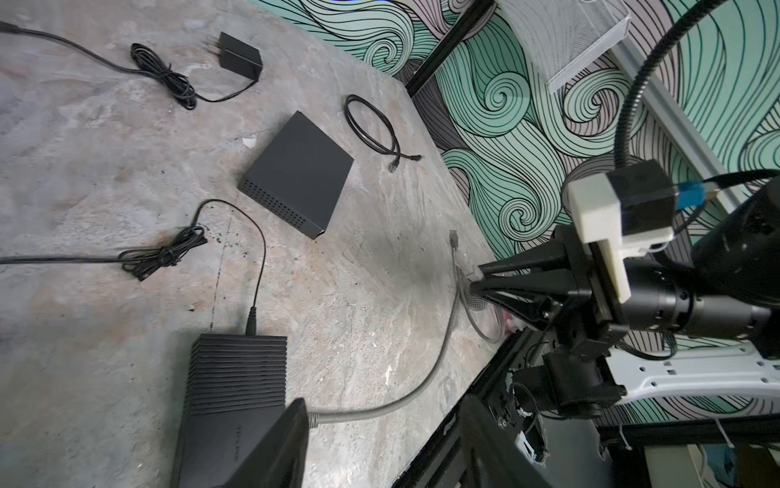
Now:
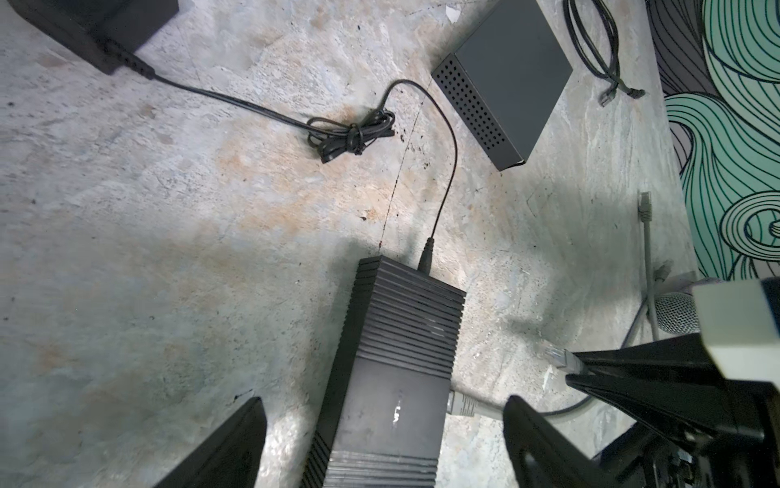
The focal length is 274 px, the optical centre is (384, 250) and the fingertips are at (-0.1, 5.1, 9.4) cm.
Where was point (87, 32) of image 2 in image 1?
out of view
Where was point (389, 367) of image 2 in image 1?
[223, 413]
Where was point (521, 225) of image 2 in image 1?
[341, 272]
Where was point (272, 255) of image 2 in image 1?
[101, 366]
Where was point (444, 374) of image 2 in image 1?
[278, 402]
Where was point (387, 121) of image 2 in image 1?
[195, 235]
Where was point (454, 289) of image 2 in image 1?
[277, 338]
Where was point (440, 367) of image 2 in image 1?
[273, 398]
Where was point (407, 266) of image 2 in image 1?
[233, 334]
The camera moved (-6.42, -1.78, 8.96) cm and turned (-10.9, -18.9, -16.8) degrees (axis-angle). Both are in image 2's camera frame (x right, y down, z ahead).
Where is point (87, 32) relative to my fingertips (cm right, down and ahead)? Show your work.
In image 1: out of view, so can't triangulate
Depth ≈ 10.4 cm
Right of the camera ≈ -11.3 cm
Down from the camera ≈ -7.8 cm
Offset = (right, down, depth) - fingertips = (-11.3, -7.8, 10.4) - (-0.1, 5.1, 9.4) = (-11.2, -12.9, 1.0) cm
Between the fingers? no
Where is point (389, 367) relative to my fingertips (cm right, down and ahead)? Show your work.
In image 1: (223, 413)
Lens distortion: small
Without the rotation = (223, 413) rotated by (10.9, 18.9, 16.8) degrees = (309, 303)
Parallax in x = 309 - 389 = -80 px
Pixels from centre = 309 - 384 = -75 px
Depth = (focal length × move right - pixels from centre × move ahead) / parallax = (274 × (-6.42) - (-75) × 8.96) / (-80) = (-1759.08 - (-672)) / (-80) = -1087.08 / (-80) = 13.6 cm
Right of the camera ≈ 0.3 cm
Down from the camera ≈ 5.4 cm
Offset = (right, down, depth) - fingertips = (0.3, 5.4, 13.6) - (-0.1, 5.1, 9.4) = (0.4, 0.3, 4.2) cm
Between the fingers? no
